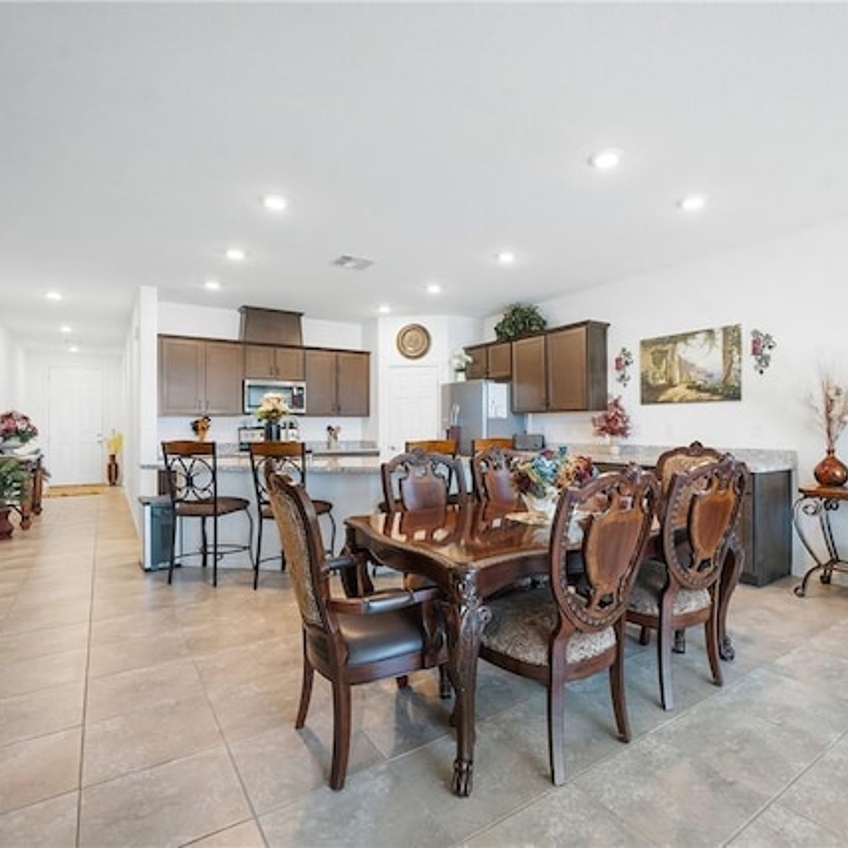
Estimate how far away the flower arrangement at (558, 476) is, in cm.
250.6
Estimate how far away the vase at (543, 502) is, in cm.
256.7
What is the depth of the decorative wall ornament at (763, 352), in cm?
432.4
